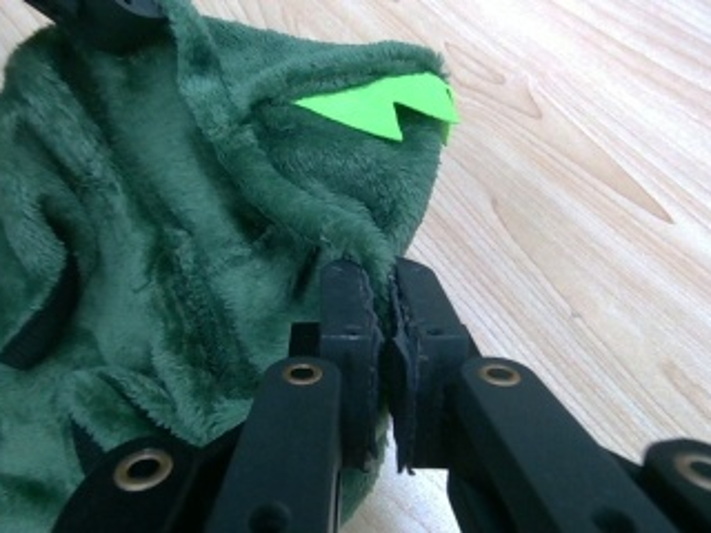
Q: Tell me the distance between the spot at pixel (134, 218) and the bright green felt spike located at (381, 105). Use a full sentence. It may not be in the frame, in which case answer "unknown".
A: Measured point to point, the spot at pixel (134, 218) and the bright green felt spike located at (381, 105) are 65 mm apart.
